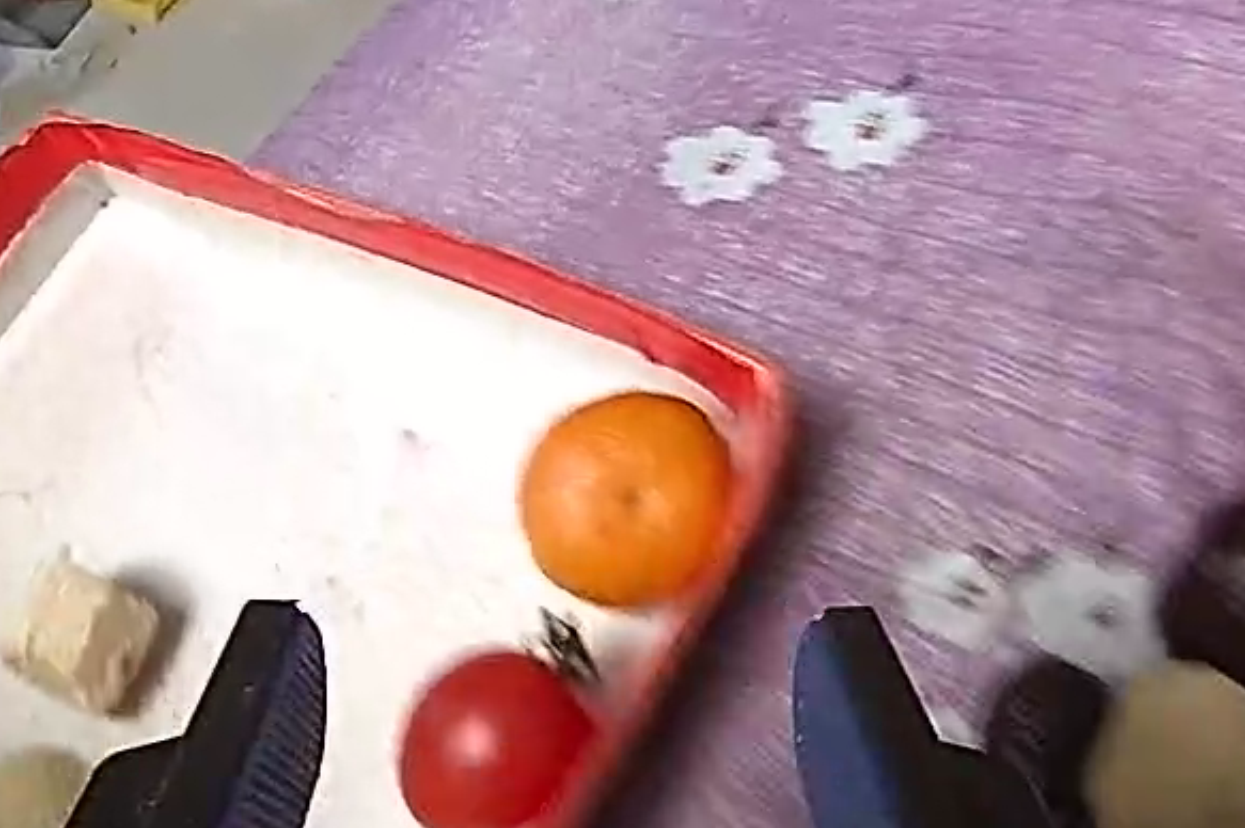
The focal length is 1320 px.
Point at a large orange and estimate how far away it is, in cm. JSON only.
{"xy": [626, 483], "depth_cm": 20.4}
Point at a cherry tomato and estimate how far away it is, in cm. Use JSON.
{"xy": [496, 733], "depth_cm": 18.5}
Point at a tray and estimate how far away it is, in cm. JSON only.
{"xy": [152, 357], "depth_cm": 28.9}
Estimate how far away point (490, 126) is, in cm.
31.2
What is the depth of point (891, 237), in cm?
25.4
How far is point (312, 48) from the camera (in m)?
1.78
